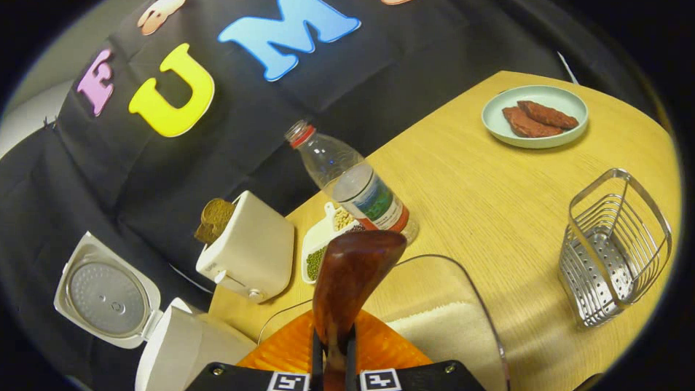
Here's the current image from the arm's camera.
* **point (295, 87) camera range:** 55.5 centimeters
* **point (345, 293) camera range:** 8.3 centimeters
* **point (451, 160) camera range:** 37.9 centimeters
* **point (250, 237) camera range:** 39.4 centimeters
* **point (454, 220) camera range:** 28.9 centimeters
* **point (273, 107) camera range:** 58.1 centimeters
